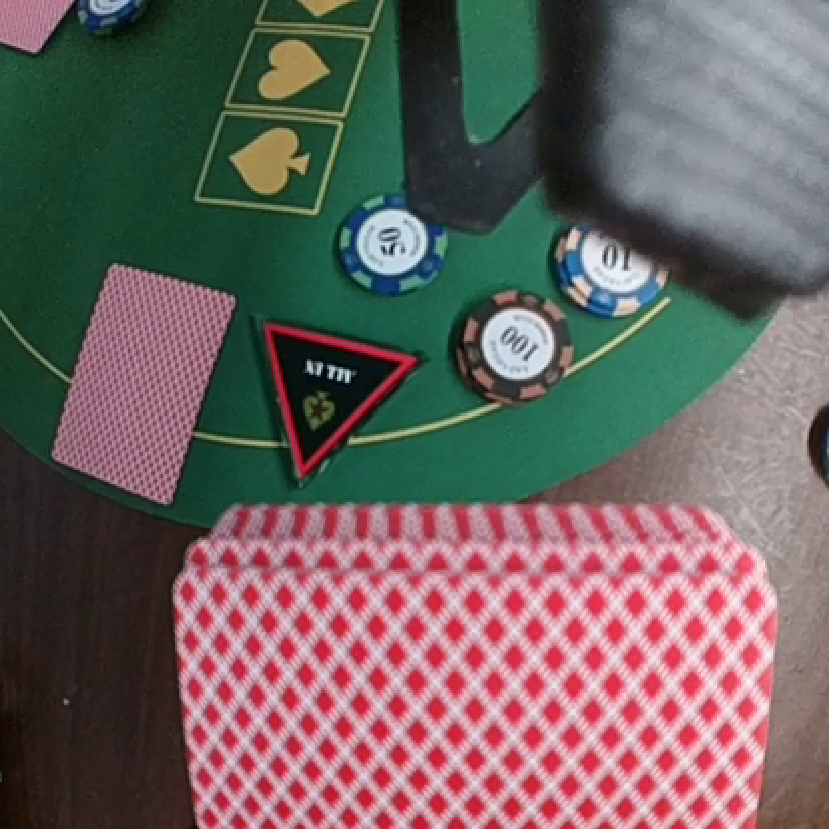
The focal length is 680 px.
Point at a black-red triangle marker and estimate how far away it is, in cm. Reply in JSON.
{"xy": [332, 380], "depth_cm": 24.2}
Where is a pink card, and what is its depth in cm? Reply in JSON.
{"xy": [157, 330], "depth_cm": 25.3}
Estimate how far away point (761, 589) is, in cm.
6.1
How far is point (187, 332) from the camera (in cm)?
25.2
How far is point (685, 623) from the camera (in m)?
0.061
